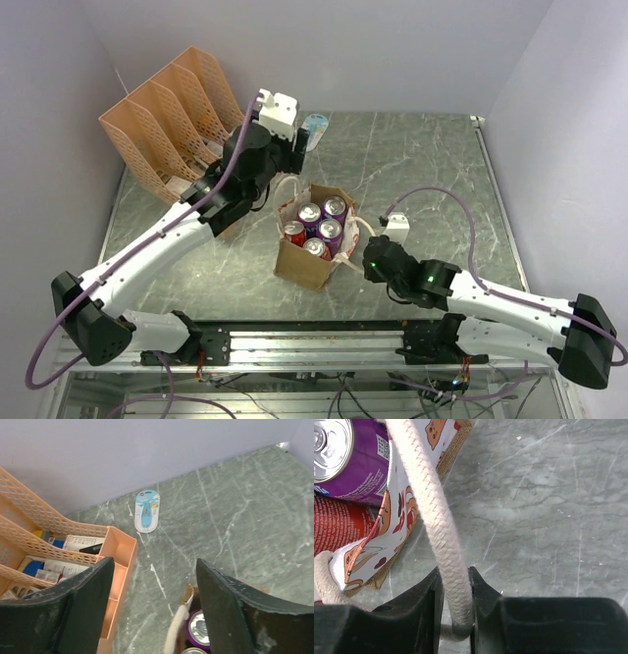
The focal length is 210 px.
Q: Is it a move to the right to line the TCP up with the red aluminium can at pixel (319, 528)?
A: nope
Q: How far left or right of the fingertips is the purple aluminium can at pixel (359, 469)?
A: For the purple aluminium can at pixel (359, 469): 0.065 metres left.
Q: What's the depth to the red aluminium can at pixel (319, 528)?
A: 0.141 metres from the camera.
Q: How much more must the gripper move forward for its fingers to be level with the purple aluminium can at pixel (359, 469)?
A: Something like 0.041 metres.
